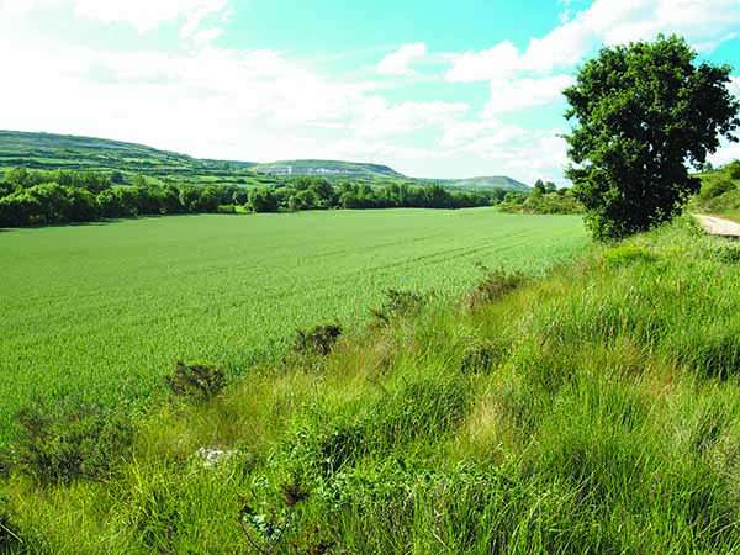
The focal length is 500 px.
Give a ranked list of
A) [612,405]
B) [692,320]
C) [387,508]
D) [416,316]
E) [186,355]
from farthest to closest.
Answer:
1. [186,355]
2. [416,316]
3. [692,320]
4. [612,405]
5. [387,508]

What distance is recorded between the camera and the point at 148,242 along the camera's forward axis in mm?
46000

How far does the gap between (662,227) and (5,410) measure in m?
24.0

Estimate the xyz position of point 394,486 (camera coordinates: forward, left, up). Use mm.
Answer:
(2568, -125, -1082)

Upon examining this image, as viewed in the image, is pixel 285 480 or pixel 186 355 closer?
pixel 285 480

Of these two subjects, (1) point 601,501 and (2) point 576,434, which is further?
(2) point 576,434

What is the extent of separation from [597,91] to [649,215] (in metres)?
6.99

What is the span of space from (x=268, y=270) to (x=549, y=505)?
26.5 meters

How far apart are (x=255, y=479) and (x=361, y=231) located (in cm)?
5488

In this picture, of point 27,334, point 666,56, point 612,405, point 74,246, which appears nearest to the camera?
point 612,405

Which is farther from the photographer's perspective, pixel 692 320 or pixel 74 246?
pixel 74 246

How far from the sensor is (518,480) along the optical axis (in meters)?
2.60

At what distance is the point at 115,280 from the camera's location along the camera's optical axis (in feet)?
82.4

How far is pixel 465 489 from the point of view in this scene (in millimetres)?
2432

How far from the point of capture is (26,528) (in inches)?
107

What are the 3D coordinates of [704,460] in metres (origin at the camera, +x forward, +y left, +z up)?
(2.86, -1.93, -1.06)

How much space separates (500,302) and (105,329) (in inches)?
463

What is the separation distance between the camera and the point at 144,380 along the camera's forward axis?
9.15 metres

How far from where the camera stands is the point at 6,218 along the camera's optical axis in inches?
2421

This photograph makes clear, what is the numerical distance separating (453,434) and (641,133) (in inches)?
1019

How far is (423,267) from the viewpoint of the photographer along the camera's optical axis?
28281mm

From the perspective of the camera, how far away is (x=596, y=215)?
26422mm

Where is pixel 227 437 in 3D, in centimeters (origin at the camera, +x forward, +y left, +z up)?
(406, 117, -131)
